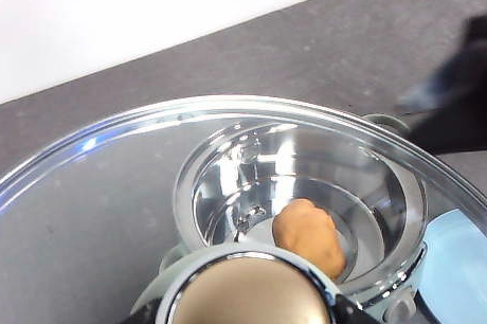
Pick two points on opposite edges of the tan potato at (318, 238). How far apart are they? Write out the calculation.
Real size ≈ 7.8 cm
Endpoints: (278, 214), (344, 254)
Size in pixels = √((344 - 278)² + (254 - 214)²) = 77 px
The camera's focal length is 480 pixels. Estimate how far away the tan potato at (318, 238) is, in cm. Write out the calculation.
Distance from the camera = focal length · real size / size in pixels = 480 · 7.8 / 77 = 48.6 cm
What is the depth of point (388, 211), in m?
0.469
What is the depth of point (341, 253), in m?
0.473
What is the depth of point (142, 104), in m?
0.756
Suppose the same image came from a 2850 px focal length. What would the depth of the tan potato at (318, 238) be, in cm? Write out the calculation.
Distance from the camera = focal length · real size / size in pixels = 2850 · 7.8 / 77 = 288.7 cm
